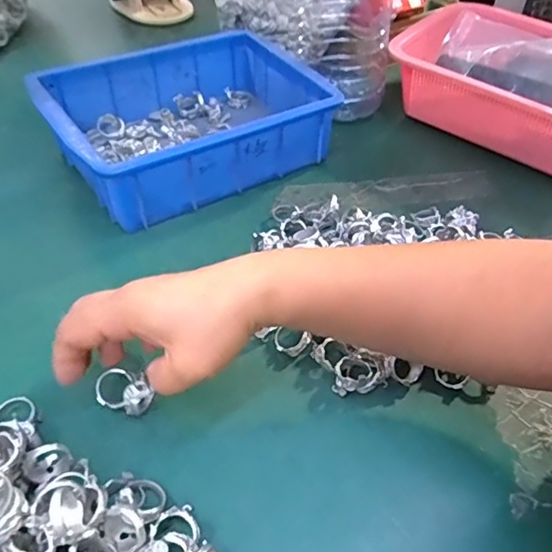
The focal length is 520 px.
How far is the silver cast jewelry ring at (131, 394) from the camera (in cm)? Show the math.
Edges: (94, 392), (155, 392)
Real size ≈ 3.8 cm
Size in the image = 155 - 94 = 61 px
Distance = focal length · real size / size in the image = 520 · 3.8 / 61 = 32.4 cm
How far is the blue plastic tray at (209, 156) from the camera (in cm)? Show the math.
Edges: (64, 156), (342, 96)
Real size ≈ 28.1 cm
Size in the image = √((342 - 64)² + (156 - 96)²) = 284 px
Distance = focal length · real size / size in the image = 520 · 28.1 / 284 = 51.5 cm
